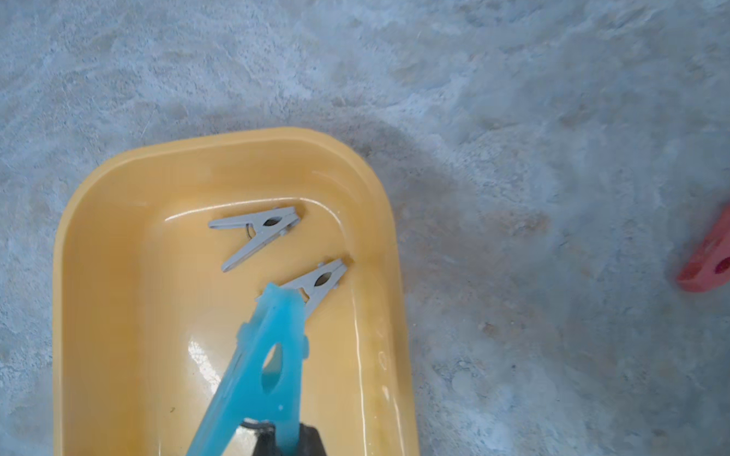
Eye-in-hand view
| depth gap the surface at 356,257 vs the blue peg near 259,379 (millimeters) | 135 |
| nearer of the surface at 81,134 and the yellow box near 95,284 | yellow box near 95,284 |
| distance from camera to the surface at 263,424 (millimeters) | 95 |
